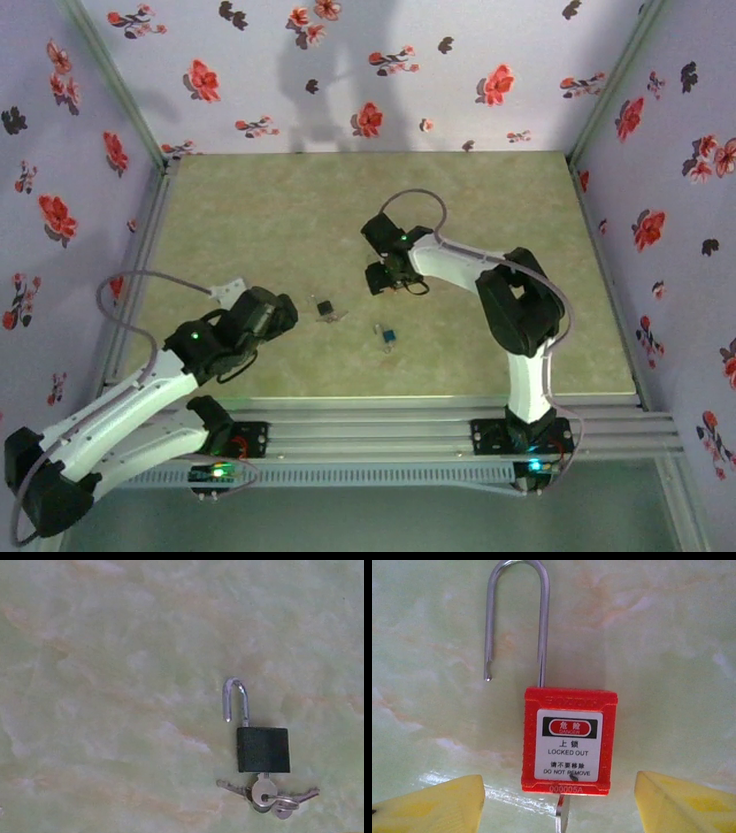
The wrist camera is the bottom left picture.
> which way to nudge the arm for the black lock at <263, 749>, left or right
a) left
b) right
b) right
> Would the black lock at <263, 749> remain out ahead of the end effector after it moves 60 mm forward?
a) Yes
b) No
a) Yes
